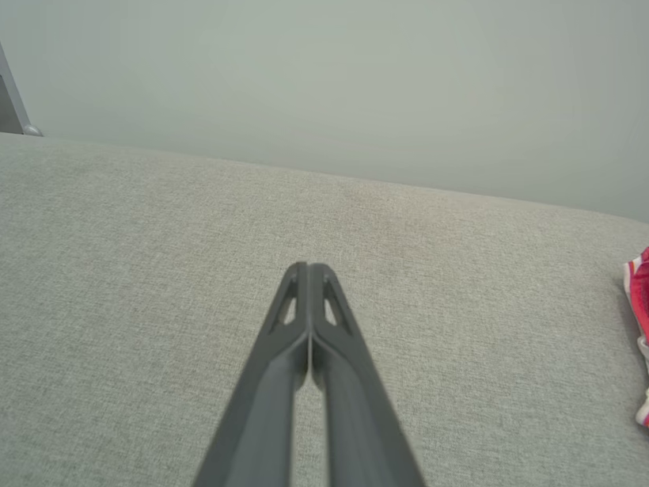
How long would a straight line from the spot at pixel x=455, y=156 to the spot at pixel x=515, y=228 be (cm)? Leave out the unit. 21
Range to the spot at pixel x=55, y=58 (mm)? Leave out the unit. 524
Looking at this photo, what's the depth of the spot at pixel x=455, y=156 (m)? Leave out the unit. 0.56
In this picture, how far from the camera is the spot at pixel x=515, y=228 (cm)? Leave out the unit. 37
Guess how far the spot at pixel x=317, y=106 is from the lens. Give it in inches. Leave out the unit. 21
